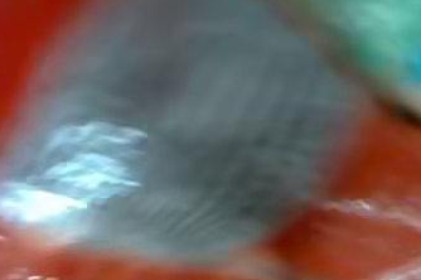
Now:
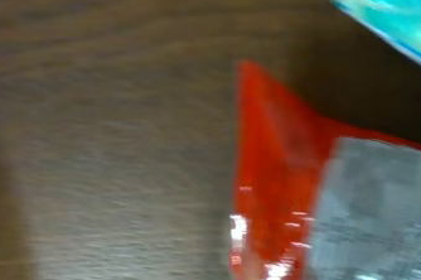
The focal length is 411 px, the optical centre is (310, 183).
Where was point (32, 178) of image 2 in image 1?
out of view
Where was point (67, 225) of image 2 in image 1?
out of view
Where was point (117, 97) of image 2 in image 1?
out of view
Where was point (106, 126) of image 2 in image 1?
out of view
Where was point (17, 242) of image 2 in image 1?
out of view
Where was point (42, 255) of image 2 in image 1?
out of view
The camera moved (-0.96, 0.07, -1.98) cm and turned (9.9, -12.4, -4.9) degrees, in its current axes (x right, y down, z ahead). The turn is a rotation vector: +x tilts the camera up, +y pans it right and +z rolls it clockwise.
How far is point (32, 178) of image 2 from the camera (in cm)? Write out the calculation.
In image 1: out of view, so can't triangulate
Depth by eye ≈ 13.3 cm
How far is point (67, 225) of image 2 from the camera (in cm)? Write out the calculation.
In image 1: out of view, so can't triangulate
Depth by eye ≈ 13.6 cm
